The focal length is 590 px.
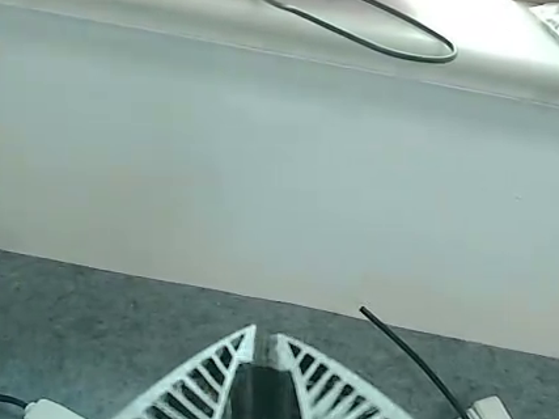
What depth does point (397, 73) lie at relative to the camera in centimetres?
32.3

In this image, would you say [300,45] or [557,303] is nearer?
[300,45]

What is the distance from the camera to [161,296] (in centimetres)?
51.0

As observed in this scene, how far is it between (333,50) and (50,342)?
12.55 inches

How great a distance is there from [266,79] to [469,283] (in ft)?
0.735

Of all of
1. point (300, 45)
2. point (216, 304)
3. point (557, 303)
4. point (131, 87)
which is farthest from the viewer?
point (216, 304)

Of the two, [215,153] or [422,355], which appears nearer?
[215,153]

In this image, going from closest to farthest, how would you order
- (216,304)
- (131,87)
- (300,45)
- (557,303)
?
(300,45) → (131,87) → (557,303) → (216,304)

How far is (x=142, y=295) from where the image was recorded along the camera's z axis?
0.510m

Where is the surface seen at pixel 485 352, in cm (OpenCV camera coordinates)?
(17.3, 12.1, 48.5)

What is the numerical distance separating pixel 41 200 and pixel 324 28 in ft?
0.959

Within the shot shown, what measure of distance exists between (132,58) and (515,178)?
0.841 feet

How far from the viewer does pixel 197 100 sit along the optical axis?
391 mm

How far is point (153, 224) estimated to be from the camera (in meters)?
0.479

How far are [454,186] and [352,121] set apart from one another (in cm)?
8.5

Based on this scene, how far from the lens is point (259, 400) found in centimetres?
12.4

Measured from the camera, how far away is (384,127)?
37.5 cm

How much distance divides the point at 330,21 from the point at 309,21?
1.1 centimetres

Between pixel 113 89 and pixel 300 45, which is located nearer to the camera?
pixel 300 45

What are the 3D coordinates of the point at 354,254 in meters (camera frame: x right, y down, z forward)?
(0.058, 0.035, 0.456)

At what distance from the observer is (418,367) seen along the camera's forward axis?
470 mm

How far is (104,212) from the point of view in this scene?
19.01 inches

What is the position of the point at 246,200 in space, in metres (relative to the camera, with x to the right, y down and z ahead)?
(-0.024, -0.006, 0.442)
